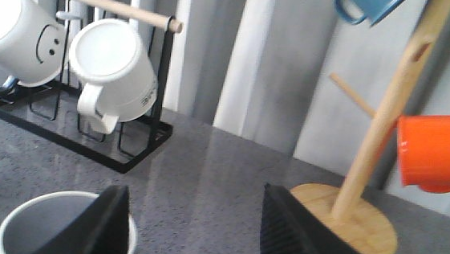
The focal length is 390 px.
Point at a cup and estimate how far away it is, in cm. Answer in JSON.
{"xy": [111, 63], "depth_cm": 40.9}
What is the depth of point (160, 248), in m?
0.384
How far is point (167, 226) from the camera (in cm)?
41.3
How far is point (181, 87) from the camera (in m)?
0.647
